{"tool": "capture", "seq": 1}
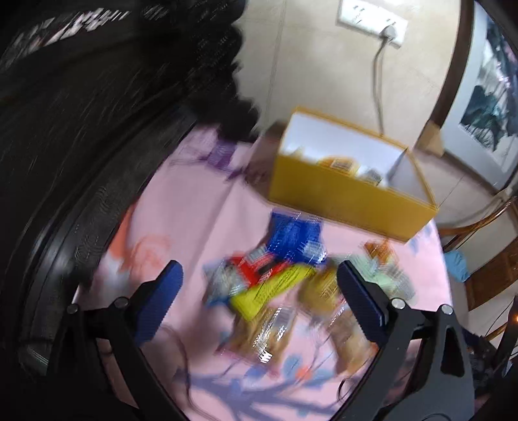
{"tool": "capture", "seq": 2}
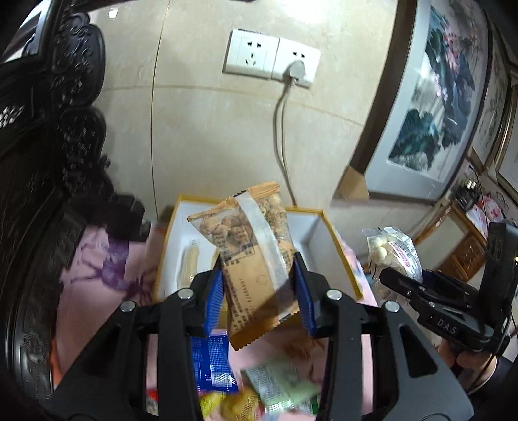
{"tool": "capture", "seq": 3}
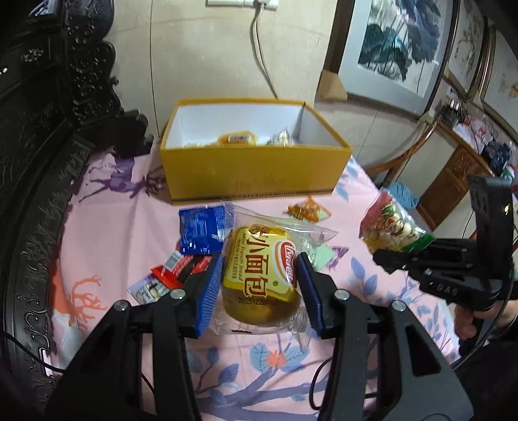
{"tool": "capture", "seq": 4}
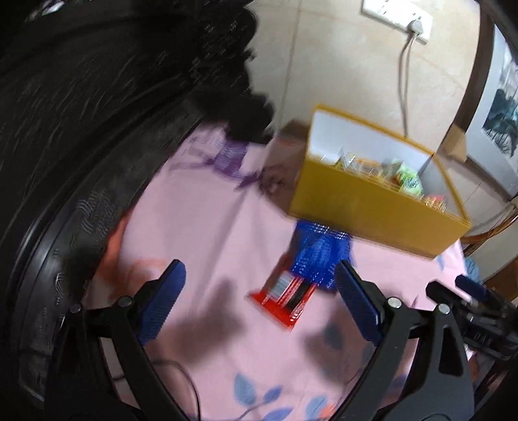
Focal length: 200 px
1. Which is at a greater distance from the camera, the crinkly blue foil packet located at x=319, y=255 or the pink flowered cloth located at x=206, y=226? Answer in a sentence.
The farther one is the pink flowered cloth.
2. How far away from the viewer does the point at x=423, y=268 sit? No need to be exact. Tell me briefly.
27 cm, roughly.
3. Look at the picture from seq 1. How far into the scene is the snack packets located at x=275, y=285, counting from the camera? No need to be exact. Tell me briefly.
25 cm.
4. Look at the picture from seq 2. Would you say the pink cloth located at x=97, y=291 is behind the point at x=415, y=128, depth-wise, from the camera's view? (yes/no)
no
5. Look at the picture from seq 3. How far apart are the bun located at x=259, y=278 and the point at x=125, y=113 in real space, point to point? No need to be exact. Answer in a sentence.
I'd say 48 cm.
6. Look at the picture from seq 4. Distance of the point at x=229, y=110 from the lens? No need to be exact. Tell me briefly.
39 cm, roughly.
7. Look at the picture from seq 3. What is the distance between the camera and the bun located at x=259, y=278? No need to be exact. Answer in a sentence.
I'd estimate 10 cm.
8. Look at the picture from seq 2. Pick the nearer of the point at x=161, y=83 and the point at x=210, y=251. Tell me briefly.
The point at x=161, y=83.
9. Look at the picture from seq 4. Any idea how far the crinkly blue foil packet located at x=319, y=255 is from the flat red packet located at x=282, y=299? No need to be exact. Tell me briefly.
roughly 7 cm
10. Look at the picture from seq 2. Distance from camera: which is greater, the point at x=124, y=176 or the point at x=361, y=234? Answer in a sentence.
The point at x=361, y=234 is more distant.
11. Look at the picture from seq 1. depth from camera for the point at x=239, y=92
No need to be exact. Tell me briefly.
Close to 48 cm.
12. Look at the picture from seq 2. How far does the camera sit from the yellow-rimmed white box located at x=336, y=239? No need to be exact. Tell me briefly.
Maybe 38 cm.
